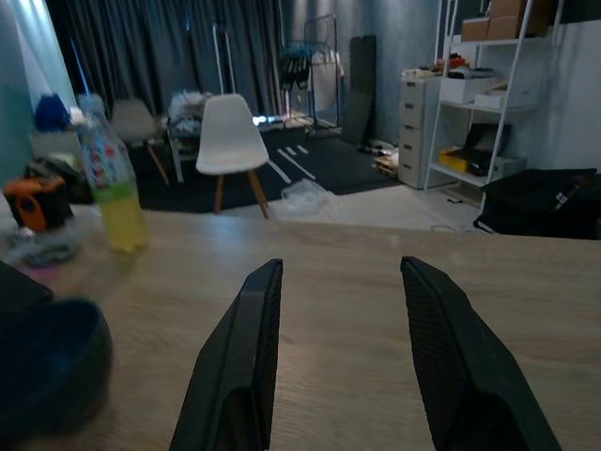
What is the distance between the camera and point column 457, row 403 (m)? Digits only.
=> 0.068
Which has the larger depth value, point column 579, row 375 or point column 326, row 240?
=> point column 326, row 240
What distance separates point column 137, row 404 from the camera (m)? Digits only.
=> 0.295
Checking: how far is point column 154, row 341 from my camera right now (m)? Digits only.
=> 0.357
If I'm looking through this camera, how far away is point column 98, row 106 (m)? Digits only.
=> 0.474
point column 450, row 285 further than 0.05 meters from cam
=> Yep.
